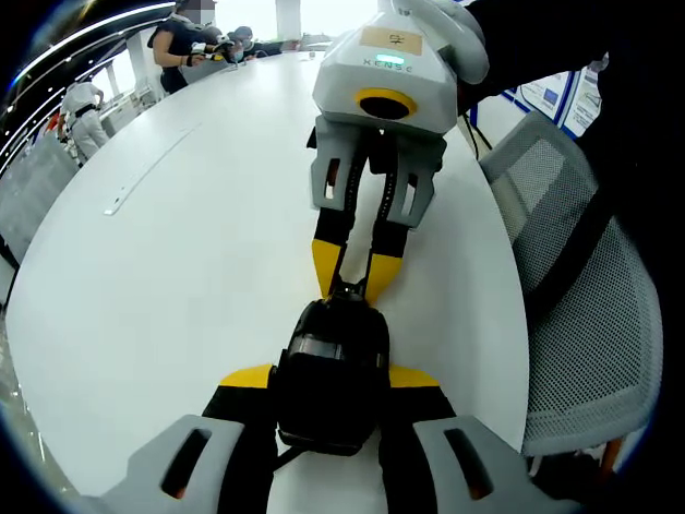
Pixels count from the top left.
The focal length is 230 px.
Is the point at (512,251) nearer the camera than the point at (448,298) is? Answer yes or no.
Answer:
no
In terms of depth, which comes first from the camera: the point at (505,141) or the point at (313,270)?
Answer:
point at (313,270)
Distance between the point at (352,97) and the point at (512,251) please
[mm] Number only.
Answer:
259
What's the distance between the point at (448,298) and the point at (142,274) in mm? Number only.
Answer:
322
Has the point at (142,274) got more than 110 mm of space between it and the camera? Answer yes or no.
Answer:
yes
